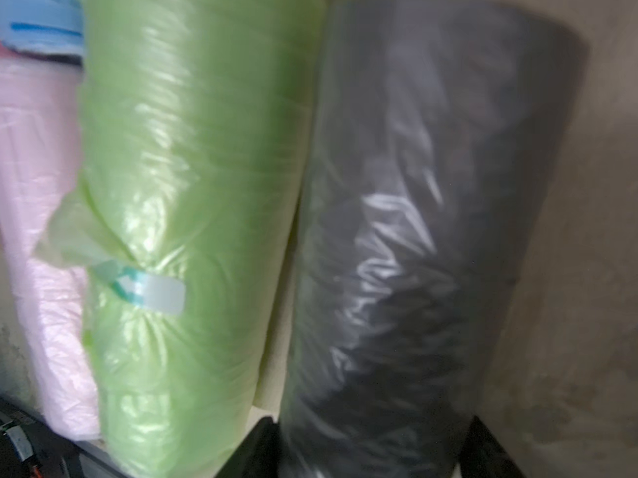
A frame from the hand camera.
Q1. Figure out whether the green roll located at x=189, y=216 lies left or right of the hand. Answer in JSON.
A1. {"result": "left"}

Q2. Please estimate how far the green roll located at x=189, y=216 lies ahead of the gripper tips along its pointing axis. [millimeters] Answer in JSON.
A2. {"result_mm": 7}

